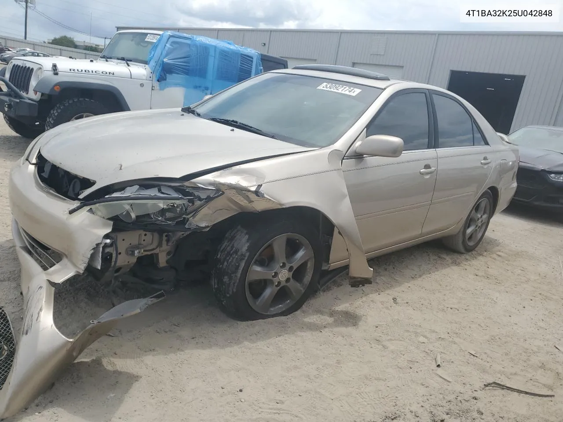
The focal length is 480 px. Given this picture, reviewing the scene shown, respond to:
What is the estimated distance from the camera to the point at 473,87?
2025 centimetres

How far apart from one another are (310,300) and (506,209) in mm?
5869

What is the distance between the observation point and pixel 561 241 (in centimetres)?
639

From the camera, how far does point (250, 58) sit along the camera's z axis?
8945 millimetres

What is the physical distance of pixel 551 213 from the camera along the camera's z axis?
8.36 meters

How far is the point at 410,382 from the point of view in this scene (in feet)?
9.07

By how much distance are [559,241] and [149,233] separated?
19.3ft

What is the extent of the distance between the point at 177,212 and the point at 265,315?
971mm

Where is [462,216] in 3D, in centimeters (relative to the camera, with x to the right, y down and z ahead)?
(174, 5, 462)

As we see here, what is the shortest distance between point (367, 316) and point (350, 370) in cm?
73

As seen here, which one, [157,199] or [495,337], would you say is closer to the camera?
[157,199]

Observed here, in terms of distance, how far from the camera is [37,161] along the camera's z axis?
10.2 feet

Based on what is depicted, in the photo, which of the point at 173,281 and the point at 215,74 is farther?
the point at 215,74

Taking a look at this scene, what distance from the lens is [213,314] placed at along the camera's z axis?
312 cm

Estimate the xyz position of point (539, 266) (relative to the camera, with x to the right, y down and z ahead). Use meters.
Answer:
(2.79, 0.60, 5.18)

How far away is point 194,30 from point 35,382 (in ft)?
102

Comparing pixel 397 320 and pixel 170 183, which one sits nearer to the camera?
pixel 170 183

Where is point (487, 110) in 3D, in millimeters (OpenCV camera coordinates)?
(9437, -4603, 22000)

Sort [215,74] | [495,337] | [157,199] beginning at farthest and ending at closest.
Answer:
[215,74] → [495,337] → [157,199]

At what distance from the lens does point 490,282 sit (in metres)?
4.46

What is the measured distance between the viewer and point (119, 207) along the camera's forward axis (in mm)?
2365

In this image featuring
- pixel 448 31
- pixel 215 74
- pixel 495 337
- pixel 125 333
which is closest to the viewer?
pixel 125 333

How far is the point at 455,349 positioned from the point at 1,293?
293 centimetres
